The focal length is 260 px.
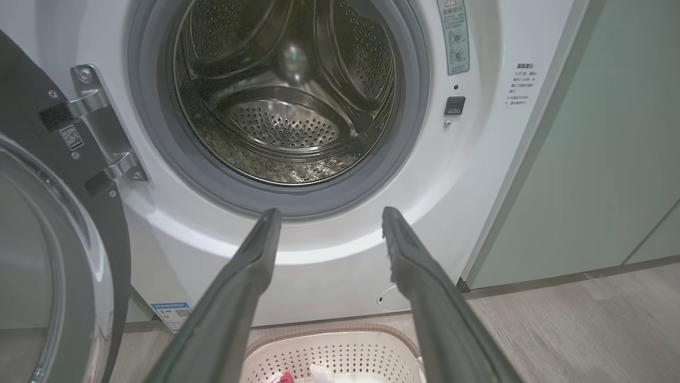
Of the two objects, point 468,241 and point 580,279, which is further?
point 580,279

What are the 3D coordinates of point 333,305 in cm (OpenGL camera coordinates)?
(-0.8, -25.4, -53.8)

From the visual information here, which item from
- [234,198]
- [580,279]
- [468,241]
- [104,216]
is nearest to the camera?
[104,216]

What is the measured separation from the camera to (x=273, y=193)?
421 mm

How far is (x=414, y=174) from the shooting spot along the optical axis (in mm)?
379

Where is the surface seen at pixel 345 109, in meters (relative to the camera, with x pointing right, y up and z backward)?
(0.019, 0.196, -0.711)

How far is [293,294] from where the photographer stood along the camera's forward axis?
0.496m

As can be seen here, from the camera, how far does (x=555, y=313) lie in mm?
600

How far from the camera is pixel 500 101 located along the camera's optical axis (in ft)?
0.996

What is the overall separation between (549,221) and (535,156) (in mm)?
170

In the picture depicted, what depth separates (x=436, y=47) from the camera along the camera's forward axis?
0.921ft

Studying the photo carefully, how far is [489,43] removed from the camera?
0.894ft

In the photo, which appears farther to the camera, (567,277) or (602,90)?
(567,277)

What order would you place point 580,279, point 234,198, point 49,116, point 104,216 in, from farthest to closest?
point 580,279 > point 234,198 > point 104,216 > point 49,116

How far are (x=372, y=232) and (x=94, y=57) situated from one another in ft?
1.349

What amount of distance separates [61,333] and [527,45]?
0.510 meters

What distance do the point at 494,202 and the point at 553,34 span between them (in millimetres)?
260

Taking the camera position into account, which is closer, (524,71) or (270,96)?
(524,71)

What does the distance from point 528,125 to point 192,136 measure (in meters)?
0.464

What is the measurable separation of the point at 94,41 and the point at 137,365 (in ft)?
2.079

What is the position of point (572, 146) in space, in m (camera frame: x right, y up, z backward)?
(0.336, 0.051, -0.362)

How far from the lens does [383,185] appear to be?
0.390 metres

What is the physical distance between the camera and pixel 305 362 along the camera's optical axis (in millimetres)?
474
